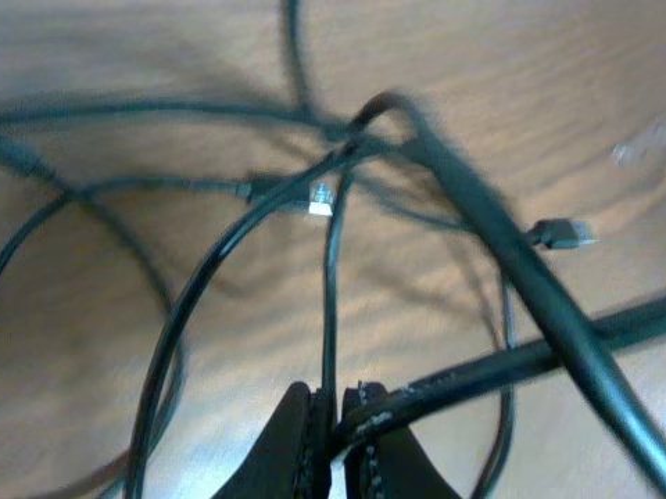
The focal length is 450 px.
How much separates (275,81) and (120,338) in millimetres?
139

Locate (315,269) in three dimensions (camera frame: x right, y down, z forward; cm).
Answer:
(-0.8, 0.9, 20.8)

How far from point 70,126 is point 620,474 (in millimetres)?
320

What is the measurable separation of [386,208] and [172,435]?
5.49 inches

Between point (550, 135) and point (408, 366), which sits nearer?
point (408, 366)

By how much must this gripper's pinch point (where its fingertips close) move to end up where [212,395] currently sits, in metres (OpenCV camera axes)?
(-0.048, 0.025, 0.085)

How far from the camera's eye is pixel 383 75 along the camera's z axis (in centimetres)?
24.9

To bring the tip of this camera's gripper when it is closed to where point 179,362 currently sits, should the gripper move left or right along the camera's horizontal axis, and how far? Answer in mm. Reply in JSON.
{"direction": "left", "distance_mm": 61}

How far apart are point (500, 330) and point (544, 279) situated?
0.185 meters

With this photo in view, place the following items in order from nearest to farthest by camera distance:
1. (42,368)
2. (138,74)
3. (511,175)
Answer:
(42,368) < (138,74) < (511,175)

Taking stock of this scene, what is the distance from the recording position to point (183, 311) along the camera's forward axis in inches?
7.22

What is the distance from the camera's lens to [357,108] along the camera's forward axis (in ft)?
0.779

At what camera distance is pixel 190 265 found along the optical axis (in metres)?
0.189

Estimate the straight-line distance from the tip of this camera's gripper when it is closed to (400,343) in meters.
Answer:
0.122

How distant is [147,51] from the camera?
0.205 m

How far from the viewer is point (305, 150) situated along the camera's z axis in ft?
0.725

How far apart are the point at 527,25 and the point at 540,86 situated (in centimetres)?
4.7

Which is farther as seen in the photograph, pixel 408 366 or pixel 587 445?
pixel 587 445

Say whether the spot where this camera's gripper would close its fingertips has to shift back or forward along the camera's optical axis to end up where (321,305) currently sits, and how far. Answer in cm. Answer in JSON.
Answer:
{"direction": "forward", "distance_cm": 10.9}

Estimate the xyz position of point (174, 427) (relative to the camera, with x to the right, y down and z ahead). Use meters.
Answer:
(-0.061, 0.068, 0.172)

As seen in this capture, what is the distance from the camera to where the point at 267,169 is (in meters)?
0.211

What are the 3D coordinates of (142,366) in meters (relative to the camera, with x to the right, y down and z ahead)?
(-0.073, 0.045, 0.174)

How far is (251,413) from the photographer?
7.21 inches

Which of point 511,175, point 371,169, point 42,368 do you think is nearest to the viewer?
point 42,368

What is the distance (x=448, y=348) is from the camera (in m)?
0.221

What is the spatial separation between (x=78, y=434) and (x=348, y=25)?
23.3cm
